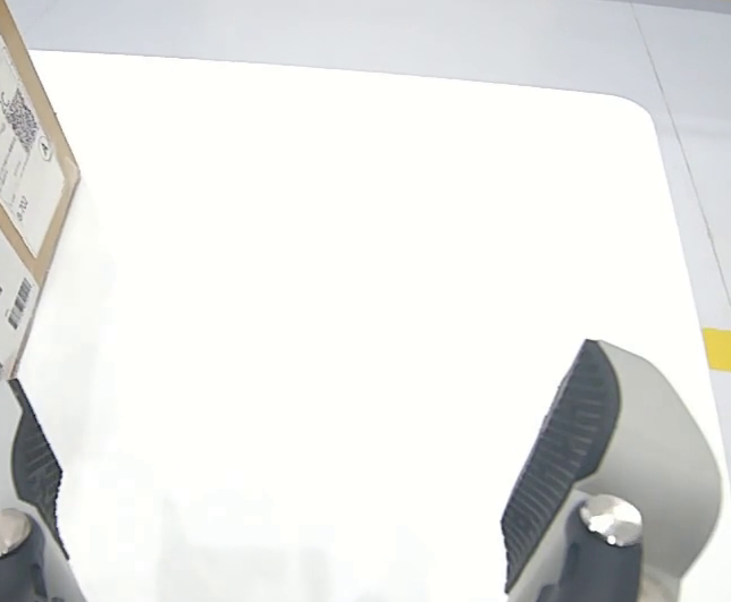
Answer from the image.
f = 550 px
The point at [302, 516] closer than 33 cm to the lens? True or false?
true
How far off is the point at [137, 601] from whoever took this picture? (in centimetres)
I'd say 22.9 cm.
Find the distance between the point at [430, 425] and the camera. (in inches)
11.2 in, roughly.
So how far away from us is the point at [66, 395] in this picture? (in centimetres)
That's 28.7 cm.
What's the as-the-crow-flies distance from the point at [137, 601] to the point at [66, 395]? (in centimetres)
Roughly 11.8 cm.
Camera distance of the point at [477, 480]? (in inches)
Roughly 10.6 in.
